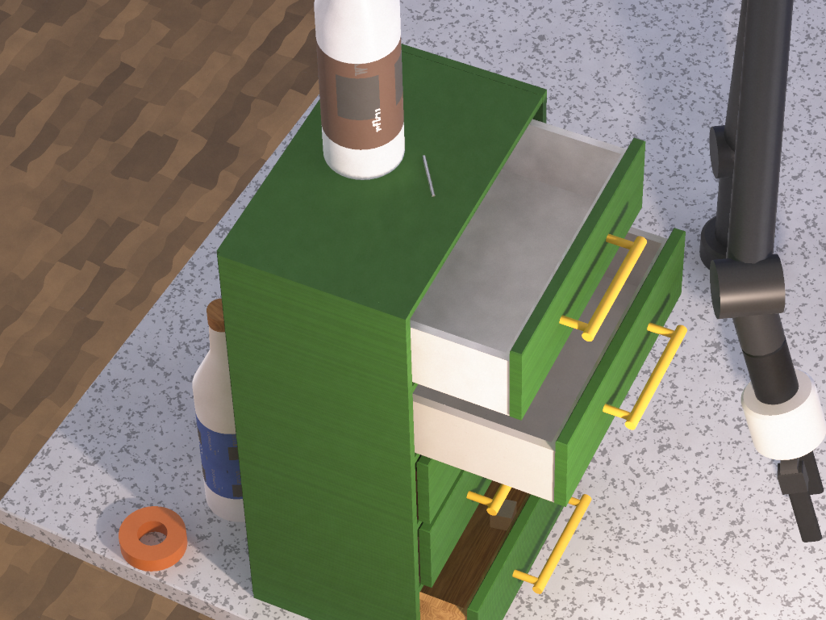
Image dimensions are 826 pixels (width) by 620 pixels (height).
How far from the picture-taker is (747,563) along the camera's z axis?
3139 mm

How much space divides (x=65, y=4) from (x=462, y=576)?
74.69 inches

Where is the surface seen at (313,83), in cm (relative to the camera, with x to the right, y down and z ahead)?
(-15.3, -34.8, 462.7)

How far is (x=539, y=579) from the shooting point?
305.7 cm

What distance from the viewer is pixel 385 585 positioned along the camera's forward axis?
2994mm

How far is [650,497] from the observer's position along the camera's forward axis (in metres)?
3.198

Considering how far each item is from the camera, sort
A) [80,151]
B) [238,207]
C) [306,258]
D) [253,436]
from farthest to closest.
1. [80,151]
2. [238,207]
3. [253,436]
4. [306,258]

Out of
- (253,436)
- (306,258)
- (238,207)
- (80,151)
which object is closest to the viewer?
(306,258)

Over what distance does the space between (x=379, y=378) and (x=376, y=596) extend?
354mm

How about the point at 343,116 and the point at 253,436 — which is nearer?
the point at 343,116

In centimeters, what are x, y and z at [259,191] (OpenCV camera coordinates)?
(-14.1, -10.9, 276.9)

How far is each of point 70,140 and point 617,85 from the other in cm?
122.6

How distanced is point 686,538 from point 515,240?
47.0 centimetres

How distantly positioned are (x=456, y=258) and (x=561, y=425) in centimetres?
18.6

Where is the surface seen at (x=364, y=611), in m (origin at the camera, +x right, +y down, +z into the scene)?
(-0.049, 0.305, 3.048)

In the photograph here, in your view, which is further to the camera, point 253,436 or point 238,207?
point 238,207

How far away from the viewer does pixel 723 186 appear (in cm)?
331.6

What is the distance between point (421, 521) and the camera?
9.543 feet

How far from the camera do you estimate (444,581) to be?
3.118m

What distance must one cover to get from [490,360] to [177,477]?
65.1 cm

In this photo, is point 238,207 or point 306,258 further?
point 238,207

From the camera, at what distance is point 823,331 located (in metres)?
3.343

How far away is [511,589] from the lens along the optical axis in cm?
308.1
